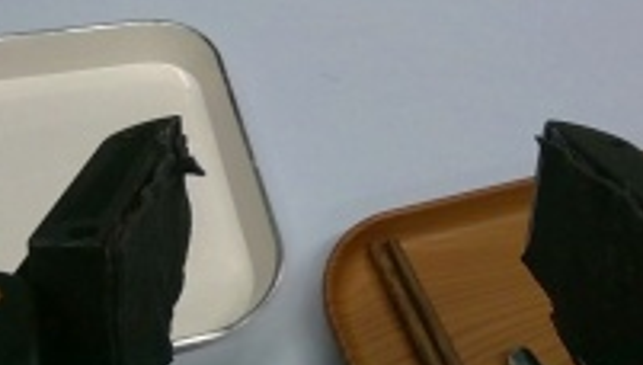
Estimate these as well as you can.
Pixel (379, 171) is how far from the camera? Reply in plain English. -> From the viewpoint of this photo, pixel (379, 171) is 28 centimetres away.
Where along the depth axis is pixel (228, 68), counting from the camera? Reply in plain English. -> Pixel (228, 68) lies at roughly 30 centimetres from the camera.
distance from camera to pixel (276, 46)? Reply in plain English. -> The range from the camera to pixel (276, 46) is 32 centimetres.
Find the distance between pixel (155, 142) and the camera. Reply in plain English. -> From where the picture was taken, pixel (155, 142) is about 9 centimetres away.
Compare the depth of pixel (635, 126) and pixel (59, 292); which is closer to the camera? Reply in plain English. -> Looking at pixel (635, 126) and pixel (59, 292), the camera sits closer to pixel (59, 292).
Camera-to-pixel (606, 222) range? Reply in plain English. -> The distance between the lens and pixel (606, 222) is 9 centimetres.
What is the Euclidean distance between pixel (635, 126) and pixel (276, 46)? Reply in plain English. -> Measured point to point, pixel (635, 126) and pixel (276, 46) are 16 centimetres apart.
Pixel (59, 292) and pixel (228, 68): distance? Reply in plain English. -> Straight-line distance, pixel (59, 292) to pixel (228, 68): 24 centimetres.
